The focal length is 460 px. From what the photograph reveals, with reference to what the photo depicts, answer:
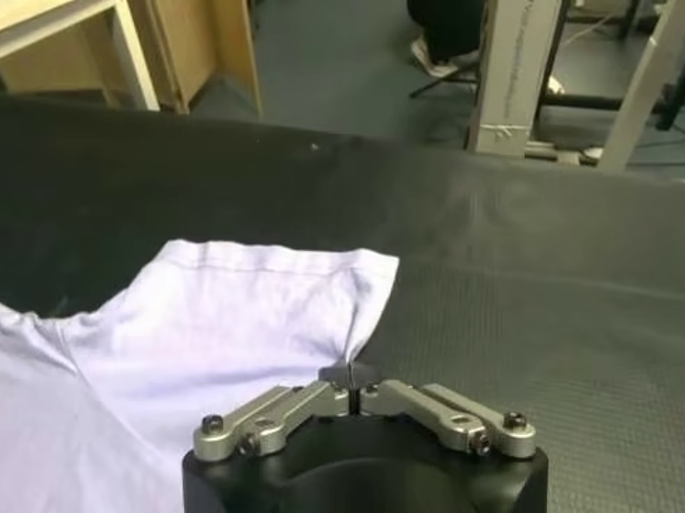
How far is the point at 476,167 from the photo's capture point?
39.1 cm

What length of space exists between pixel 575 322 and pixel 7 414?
0.323 m

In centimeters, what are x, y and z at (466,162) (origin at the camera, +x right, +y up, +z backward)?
(10.6, 8.0, -39.9)

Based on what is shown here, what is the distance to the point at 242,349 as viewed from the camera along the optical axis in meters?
0.276

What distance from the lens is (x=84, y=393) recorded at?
244 millimetres

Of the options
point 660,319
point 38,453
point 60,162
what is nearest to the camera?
point 38,453

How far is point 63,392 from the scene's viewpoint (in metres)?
0.246

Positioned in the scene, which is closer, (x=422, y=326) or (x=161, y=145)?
(x=422, y=326)

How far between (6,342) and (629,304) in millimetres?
381

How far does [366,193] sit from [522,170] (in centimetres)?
13.2

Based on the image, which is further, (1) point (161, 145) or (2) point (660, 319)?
(1) point (161, 145)

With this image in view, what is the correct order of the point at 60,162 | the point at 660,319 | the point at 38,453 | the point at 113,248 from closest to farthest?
1. the point at 38,453
2. the point at 660,319
3. the point at 113,248
4. the point at 60,162

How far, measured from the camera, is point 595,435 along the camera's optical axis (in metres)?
0.223

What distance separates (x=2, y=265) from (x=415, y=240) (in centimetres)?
30.5

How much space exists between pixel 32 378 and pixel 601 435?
305 mm

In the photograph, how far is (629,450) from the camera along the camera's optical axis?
0.217m

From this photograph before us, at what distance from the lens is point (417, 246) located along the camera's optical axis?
326 millimetres

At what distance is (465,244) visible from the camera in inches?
12.80

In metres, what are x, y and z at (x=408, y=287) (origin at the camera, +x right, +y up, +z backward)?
(0.042, -0.020, -0.298)

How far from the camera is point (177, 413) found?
257 mm

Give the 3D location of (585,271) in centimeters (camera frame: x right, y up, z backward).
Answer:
(15.8, -1.0, -30.3)

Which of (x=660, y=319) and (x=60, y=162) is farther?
(x=60, y=162)

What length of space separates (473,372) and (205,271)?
0.586 ft
